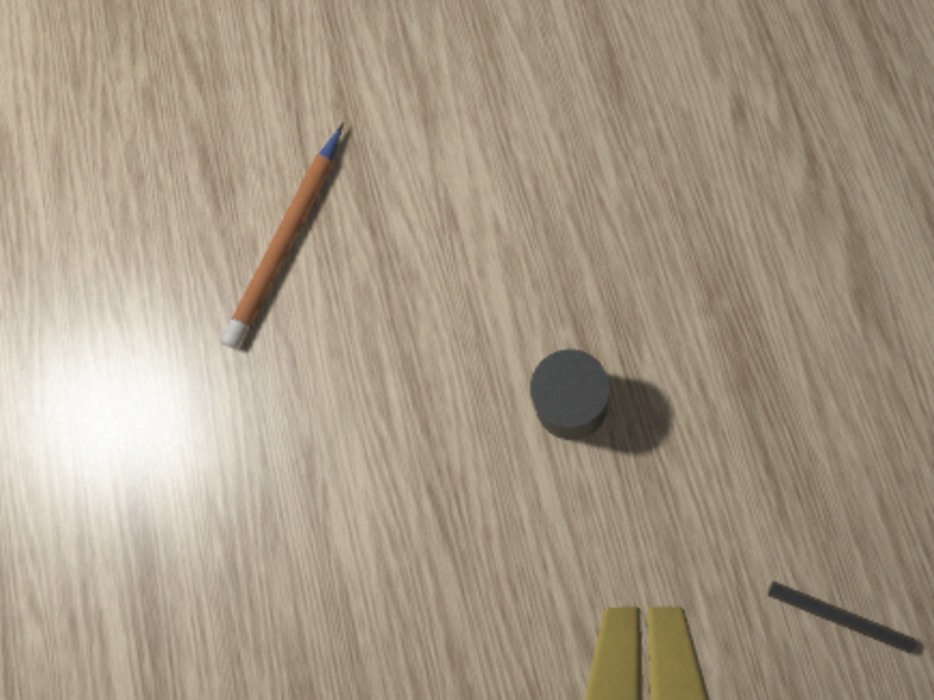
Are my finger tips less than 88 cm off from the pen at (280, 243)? yes
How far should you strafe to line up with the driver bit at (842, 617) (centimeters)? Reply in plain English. It's 9.1 cm to the right.
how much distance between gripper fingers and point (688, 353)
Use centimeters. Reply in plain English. Around 31.5 cm, I'd say.
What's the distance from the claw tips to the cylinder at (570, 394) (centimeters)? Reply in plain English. About 27.0 cm straight-line.
